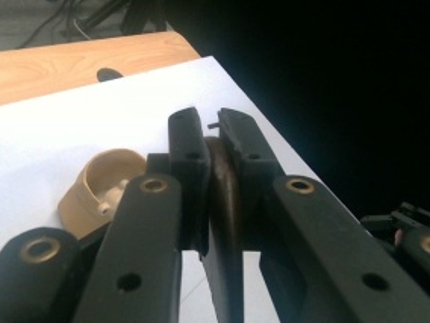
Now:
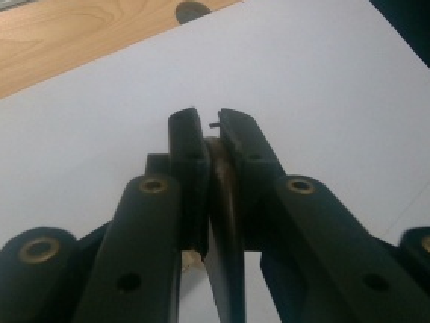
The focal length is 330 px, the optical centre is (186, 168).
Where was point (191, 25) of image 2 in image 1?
[110, 83]
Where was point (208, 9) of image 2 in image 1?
[121, 75]
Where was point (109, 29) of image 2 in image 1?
[45, 80]
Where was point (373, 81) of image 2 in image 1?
hidden
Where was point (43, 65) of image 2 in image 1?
out of view
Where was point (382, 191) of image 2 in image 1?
hidden
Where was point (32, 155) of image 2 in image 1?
out of view
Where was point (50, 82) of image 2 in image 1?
out of view
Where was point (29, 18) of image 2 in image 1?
out of view
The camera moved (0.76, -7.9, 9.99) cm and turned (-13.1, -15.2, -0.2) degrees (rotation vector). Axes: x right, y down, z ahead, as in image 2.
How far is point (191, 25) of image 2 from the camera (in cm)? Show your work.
Match in image 1: (110, 83)
Lens distortion: small
Without the rotation = (110, 83) rotated by (13.1, 15.2, 0.2) degrees = (197, -1)
Parallax in y = -1 - 25 = -26 px
Pixels from centre = -1 - 168 = -169 px
Depth = (focal length * move down - pixels from centre * move ahead) / parallax = (330 * (-7.9) - (-169) * 9.99) / (-26) = (-2607 - (-1688.31)) / (-26) = -918.69 / (-26) = 35.3 cm
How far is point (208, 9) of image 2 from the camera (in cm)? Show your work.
Match in image 1: (121, 75)
Lens distortion: small
Without the rotation = (121, 75) rotated by (13.1, 15.2, 0.2) degrees = (208, -12)
Parallax in y = -12 - 9 = -21 px
Pixels from centre = -12 - 168 = -180 px
Depth = (focal length * move down - pixels from centre * move ahead) / parallax = (330 * (-7.9) - (-180) * 9.99) / (-21) = (-2607 - (-1798.2)) / (-21) = -808.8 / (-21) = 38.5 cm
